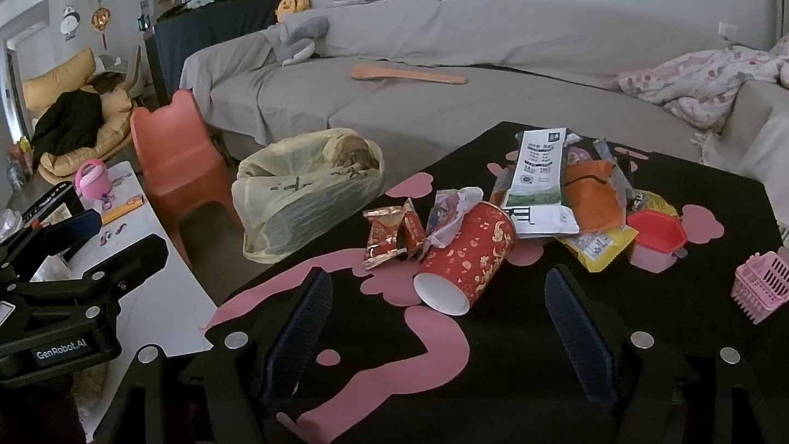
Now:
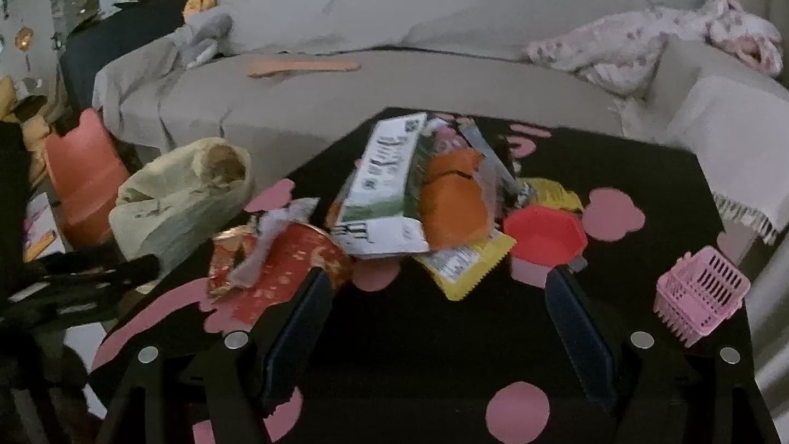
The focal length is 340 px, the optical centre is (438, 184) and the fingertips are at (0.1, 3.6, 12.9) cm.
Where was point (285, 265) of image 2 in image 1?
[472, 233]
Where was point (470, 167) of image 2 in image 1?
[604, 174]
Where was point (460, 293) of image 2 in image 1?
[599, 267]
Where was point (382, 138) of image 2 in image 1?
[531, 144]
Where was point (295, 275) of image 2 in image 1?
[482, 241]
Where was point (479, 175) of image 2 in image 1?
[612, 180]
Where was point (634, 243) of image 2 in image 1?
[716, 247]
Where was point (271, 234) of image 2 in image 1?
[464, 208]
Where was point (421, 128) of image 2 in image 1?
[563, 139]
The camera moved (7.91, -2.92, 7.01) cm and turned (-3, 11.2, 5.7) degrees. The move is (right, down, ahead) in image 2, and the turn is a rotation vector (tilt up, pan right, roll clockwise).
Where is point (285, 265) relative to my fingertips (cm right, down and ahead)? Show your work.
Same point in image 1: (472, 233)
Lens distortion: too large to triangulate
Depth: about 20.3 cm
Right of the camera: about -10.1 cm
Down from the camera: about 5.3 cm
From the fingertips = (right, down, depth) - fingertips = (-10.1, 5.3, 20.3) - (0.1, 3.6, 12.9) = (-10.2, 1.7, 7.4) cm
Between the fingers? no
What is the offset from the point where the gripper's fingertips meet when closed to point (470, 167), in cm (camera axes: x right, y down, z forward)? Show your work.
Same point in image 1: (604, 174)
Lens distortion: too large to triangulate
Depth: about 28.7 cm
Right of the camera = (x - centre x) * depth / focal length = (470 - 438) * 28.7 / 340 = 2.7 cm
Down from the camera = (y - centre y) * depth / focal length = (167 - 184) * 28.7 / 340 = -1.4 cm
From the fingertips = (right, down, depth) - fingertips = (2.7, -1.4, 28.7) - (0.1, 3.6, 12.9) = (2.6, -5.0, 15.8) cm
Between the fingers? no
